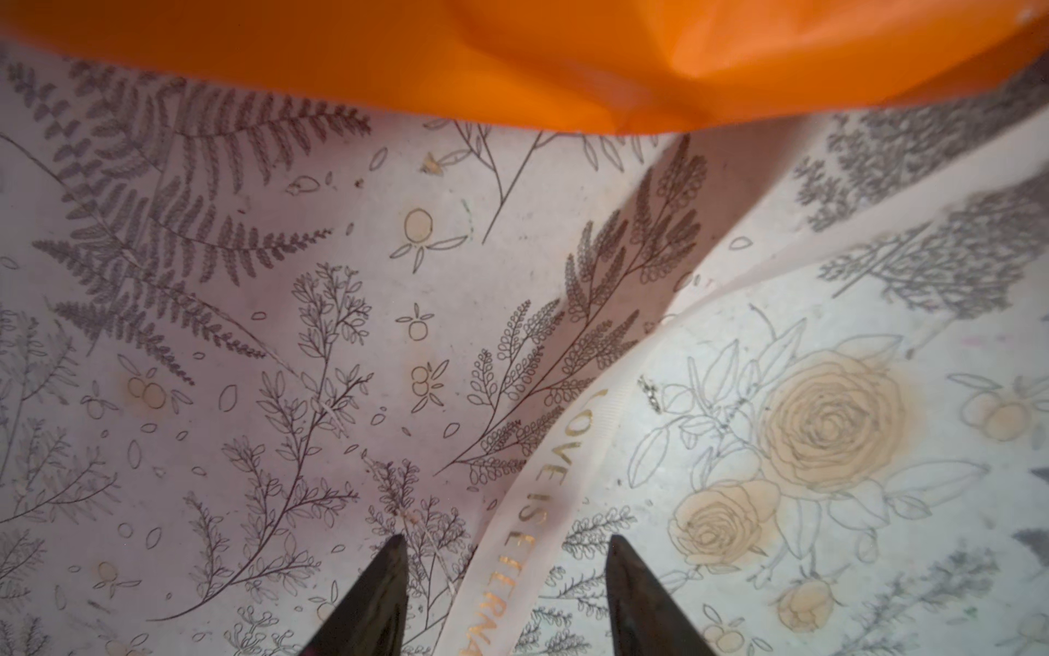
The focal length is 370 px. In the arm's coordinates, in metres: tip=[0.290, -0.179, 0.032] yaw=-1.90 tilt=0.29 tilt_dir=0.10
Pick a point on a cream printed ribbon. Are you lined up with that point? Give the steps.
Cream printed ribbon: at (519, 548)
Going straight down, the gripper lands at: (514, 496)
Offset right in the picture ≈ 0.002 m
Offset up in the picture ≈ -0.018 m
Picture right, in the arm's axes = (cos(yaw), sin(yaw)) = (cos(-1.90), sin(-1.90)) = (-0.323, -0.946)
Picture up, in the arm's axes = (-sin(yaw), cos(yaw)) = (0.946, -0.323)
Move = offset right * picture right + offset up * picture up = 0.002 * (-0.323, -0.946) + (-0.018) * (0.946, -0.323) = (-0.018, 0.004) m
Goal = tip + move = (0.290, -0.179) + (-0.018, 0.004) = (0.272, -0.175) m
Distance to move = sqrt((-0.018)^2 + 0.004^2) = 0.018 m
Lined up (within 0.02 m)? 0.018 < 0.02, so yes
